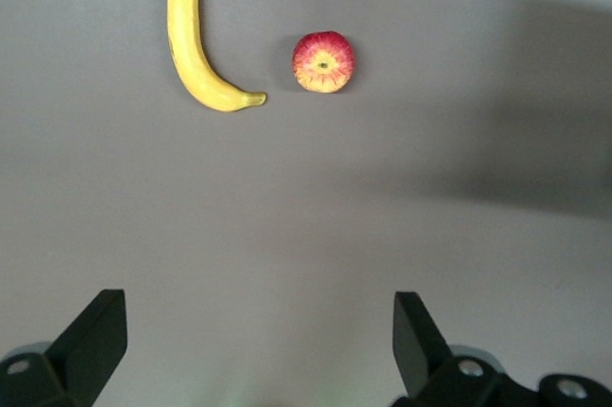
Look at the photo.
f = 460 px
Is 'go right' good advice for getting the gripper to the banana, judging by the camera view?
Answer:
no
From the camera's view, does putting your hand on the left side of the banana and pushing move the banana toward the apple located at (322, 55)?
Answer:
yes
